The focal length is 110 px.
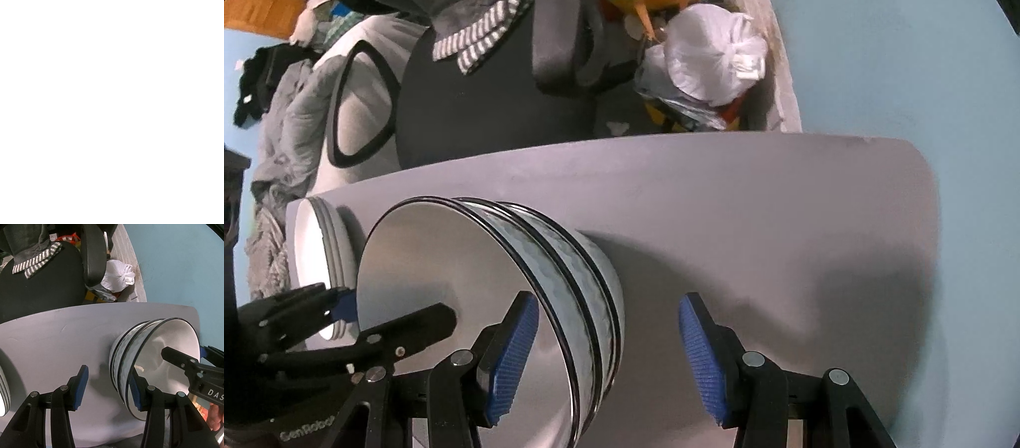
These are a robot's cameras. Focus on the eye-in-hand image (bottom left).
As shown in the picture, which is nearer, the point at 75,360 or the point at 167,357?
the point at 167,357

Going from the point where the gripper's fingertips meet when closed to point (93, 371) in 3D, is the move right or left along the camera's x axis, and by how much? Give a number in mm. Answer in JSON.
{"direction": "left", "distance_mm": 25}

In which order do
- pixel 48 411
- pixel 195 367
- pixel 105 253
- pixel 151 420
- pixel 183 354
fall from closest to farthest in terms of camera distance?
pixel 151 420 < pixel 195 367 < pixel 183 354 < pixel 48 411 < pixel 105 253

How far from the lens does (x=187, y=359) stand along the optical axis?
0.309 feet

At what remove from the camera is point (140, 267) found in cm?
46.5

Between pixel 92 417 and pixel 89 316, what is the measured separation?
201 millimetres

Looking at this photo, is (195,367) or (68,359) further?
(68,359)

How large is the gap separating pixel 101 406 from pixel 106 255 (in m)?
0.343

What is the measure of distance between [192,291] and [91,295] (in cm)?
56.1

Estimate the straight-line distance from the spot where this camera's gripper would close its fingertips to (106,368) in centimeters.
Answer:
4.4

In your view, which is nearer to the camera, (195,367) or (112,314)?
(195,367)

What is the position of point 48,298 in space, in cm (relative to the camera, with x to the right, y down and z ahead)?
(-23.1, -14.1, 32.2)

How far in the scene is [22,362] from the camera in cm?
13.0

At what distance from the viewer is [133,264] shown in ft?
1.649

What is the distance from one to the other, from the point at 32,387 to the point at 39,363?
2.16 inches

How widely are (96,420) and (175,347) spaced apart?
8.38 inches

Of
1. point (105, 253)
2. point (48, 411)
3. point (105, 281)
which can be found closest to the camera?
point (48, 411)

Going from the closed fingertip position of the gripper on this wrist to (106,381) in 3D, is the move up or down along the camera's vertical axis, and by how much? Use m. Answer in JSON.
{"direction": "down", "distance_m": 0.038}

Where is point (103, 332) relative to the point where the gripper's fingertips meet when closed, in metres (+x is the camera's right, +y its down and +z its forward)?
(-0.008, -0.046, 0.036)

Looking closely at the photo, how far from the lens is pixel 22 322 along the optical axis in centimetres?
12.7

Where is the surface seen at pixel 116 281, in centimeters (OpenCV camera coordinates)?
(2.6, -28.7, 51.2)

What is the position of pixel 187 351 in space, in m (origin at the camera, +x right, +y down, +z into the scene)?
(0.103, 0.020, 0.117)

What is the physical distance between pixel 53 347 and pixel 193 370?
0.186 m

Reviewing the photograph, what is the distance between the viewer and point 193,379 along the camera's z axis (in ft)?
0.231

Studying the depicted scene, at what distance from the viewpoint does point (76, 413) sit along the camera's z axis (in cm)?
16.2

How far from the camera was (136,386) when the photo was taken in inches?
3.18

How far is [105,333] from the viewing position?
0.166 m
